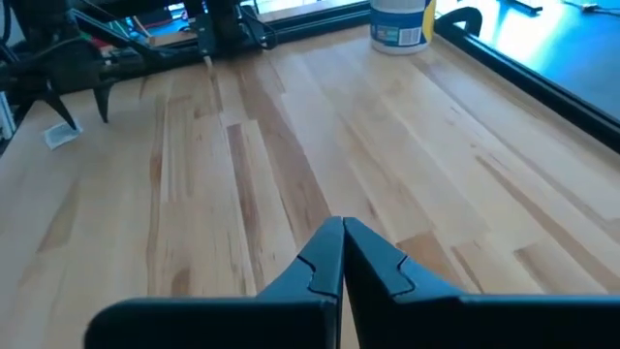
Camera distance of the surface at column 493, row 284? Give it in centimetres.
25.9 centimetres or so.
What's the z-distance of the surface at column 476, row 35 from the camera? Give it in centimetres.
About 57.1 centimetres from the camera.
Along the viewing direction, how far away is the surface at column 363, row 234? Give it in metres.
Looks like 0.089 metres.
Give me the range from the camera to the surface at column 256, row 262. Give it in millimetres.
Looks like 293 millimetres.
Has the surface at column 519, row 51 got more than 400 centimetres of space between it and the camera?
Nope
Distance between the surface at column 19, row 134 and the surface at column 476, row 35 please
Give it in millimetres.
Straight line: 775 millimetres.
